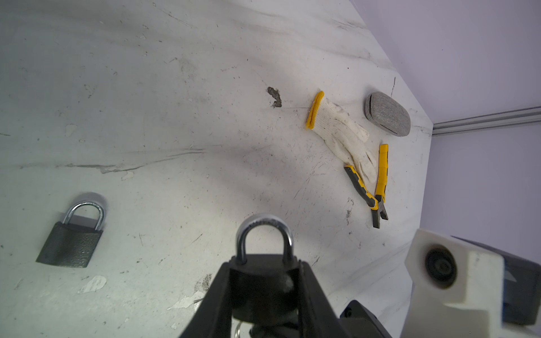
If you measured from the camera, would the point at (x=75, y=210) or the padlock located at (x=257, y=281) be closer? The padlock located at (x=257, y=281)
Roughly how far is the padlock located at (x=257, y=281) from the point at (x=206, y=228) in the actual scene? 159 mm
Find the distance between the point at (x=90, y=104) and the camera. 171 mm
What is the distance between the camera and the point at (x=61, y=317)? 159 mm
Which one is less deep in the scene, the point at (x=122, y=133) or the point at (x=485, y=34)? The point at (x=122, y=133)
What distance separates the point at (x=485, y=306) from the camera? 88 mm
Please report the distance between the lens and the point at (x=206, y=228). 225 mm
